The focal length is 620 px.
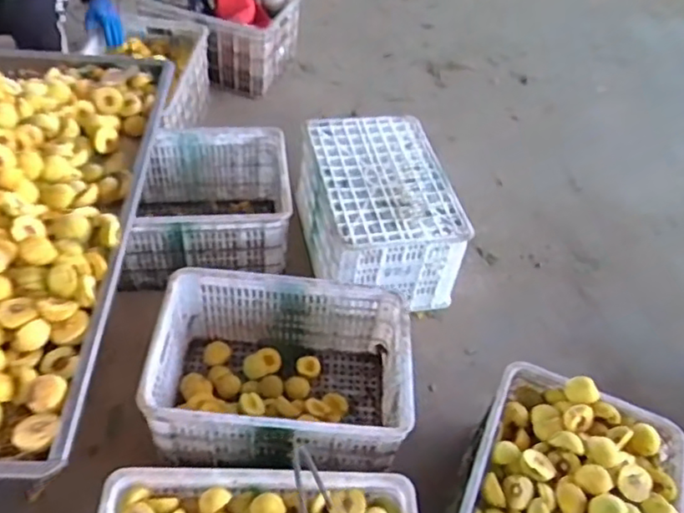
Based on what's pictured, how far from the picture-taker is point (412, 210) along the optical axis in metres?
1.496

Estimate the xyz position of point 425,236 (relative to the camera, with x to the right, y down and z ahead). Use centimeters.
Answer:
(19.4, -4.8, 144.5)

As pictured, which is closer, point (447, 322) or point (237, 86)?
point (447, 322)

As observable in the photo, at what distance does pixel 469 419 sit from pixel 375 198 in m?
0.572

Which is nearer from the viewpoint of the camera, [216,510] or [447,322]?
[216,510]

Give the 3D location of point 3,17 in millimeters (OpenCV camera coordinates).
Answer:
(-938, -663, 1673)

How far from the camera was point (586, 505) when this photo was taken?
1.031 metres

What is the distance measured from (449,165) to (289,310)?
90.1cm

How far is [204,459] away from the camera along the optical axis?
1.231 meters

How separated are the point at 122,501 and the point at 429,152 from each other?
42.26 inches

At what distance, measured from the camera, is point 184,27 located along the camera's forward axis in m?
1.903

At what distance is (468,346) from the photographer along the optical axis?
158.7 centimetres

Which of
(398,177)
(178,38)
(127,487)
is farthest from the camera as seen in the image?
(178,38)

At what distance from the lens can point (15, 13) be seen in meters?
1.655

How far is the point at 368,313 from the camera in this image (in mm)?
1387

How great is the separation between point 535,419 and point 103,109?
1116 millimetres

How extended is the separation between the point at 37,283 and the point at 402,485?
0.711 meters

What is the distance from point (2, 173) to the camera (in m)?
1.107

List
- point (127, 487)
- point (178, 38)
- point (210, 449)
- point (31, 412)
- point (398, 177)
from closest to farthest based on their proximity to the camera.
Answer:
point (31, 412)
point (127, 487)
point (210, 449)
point (398, 177)
point (178, 38)

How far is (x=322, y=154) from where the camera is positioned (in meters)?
1.582

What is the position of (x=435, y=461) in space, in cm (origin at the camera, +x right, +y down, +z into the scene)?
(22.7, 50.0, 151.1)

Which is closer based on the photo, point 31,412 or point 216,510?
point 31,412

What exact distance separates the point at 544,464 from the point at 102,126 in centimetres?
111.8
